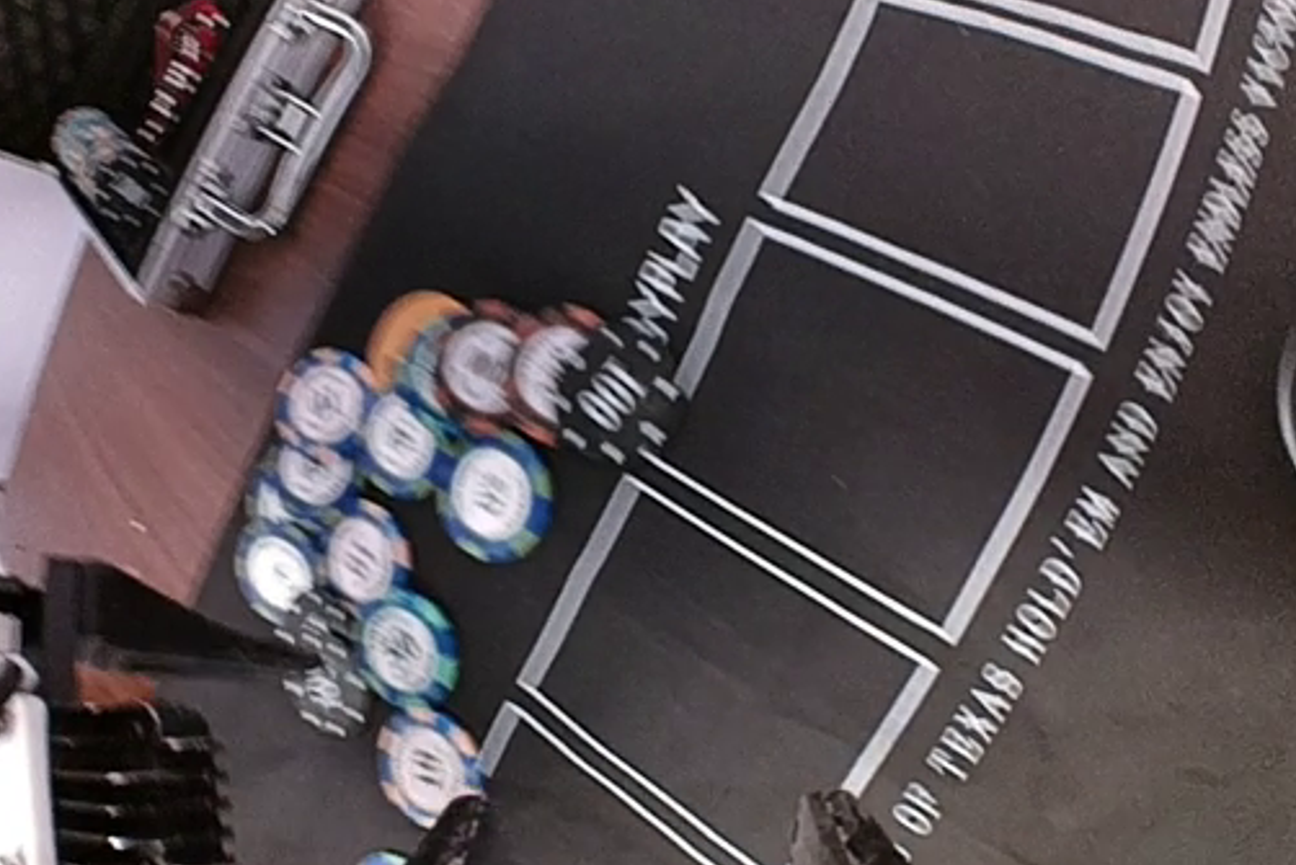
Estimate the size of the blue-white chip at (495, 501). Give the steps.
True size ≈ 3.7 cm
Edge pixels: (495, 437), (495, 561)
Size in the image = 561 - 437 = 124 px
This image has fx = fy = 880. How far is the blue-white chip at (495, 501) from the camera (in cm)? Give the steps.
Depth = focal length · true size / size in the image = 880 · 3.7 / 124 = 26.3 cm
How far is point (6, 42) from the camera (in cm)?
40.5
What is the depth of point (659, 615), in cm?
22.4
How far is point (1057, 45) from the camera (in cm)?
19.9
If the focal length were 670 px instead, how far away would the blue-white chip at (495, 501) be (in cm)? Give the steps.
Depth = focal length · true size / size in the image = 670 · 3.7 / 124 = 20.0 cm
